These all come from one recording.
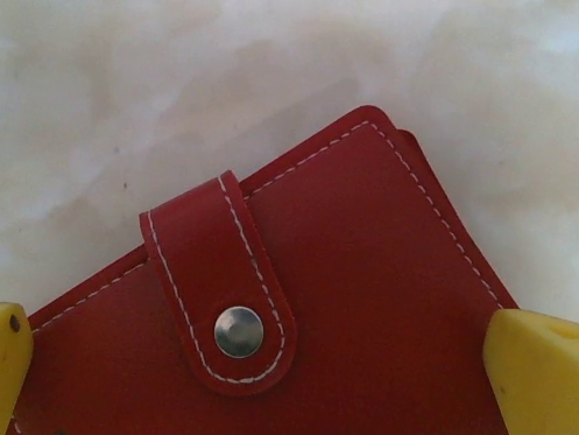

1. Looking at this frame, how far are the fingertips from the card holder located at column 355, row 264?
roughly 1.0 in
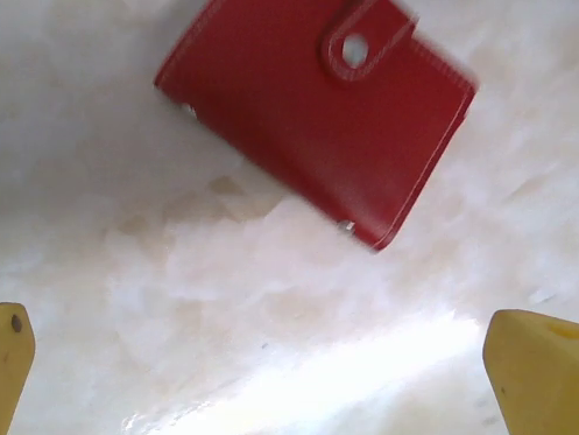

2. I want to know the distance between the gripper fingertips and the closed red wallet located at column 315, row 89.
roughly 3.8 in
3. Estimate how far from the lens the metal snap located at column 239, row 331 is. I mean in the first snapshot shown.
roughly 3.6 in
